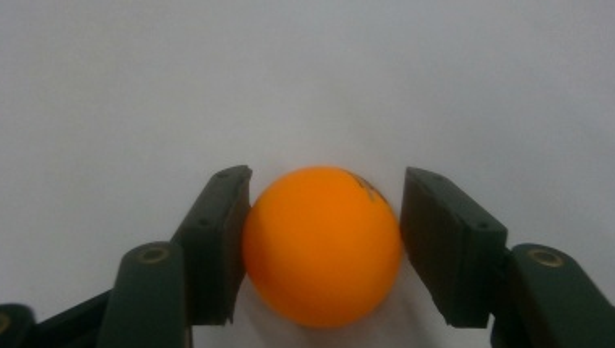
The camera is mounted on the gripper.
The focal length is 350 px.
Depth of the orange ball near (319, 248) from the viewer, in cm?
around 7.6 cm
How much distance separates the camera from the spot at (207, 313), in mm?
around 71 mm
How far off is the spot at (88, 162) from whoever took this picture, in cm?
around 12.5 cm
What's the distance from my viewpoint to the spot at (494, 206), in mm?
around 120 mm
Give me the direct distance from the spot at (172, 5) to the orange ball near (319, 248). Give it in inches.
around 5.3 in
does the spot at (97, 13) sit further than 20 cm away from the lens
no
